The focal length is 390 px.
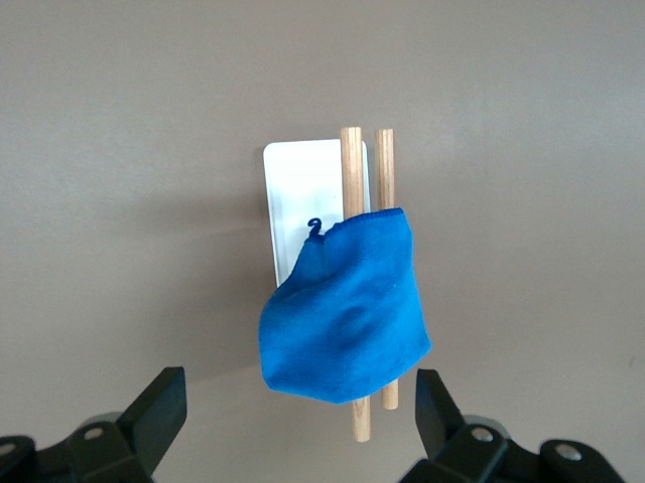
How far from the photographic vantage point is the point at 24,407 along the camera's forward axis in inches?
13.44

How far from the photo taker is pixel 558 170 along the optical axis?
0.508 m

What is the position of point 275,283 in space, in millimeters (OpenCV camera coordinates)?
(-51, 39, 402)

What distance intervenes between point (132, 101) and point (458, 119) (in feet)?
1.109

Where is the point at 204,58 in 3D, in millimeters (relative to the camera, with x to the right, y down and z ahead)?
(-109, -169, 349)

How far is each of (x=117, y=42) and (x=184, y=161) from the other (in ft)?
0.358

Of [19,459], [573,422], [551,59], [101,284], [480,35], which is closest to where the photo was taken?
[19,459]

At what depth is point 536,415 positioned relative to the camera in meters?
0.560

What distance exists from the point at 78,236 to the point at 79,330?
0.085 meters

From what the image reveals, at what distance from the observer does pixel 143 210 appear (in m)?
0.351

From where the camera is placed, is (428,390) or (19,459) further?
(428,390)

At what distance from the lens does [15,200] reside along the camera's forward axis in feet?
1.042

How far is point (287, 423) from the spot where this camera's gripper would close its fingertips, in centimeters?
29.9

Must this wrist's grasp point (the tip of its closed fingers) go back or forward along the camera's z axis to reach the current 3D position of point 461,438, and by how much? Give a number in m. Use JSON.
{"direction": "back", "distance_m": 0.059}

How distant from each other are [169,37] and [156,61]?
2.4 cm

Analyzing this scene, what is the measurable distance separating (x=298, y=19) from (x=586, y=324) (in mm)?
562

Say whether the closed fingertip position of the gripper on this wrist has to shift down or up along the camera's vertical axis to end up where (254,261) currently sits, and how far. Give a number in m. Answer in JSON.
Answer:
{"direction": "up", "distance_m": 0.047}

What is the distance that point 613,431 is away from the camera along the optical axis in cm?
62.5

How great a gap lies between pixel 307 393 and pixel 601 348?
527mm

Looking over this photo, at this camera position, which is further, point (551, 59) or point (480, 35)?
point (551, 59)

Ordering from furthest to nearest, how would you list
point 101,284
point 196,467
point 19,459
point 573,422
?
point 573,422 → point 196,467 → point 101,284 → point 19,459

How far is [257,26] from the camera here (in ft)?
1.183

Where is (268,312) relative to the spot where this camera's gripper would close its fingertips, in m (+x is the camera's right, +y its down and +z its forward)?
(-0.032, -0.012, 0.128)

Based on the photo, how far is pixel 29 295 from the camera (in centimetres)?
33.0

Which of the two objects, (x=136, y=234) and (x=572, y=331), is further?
(x=572, y=331)

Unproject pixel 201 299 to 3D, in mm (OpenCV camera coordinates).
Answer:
(-121, 52, 379)

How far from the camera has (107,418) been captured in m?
0.346
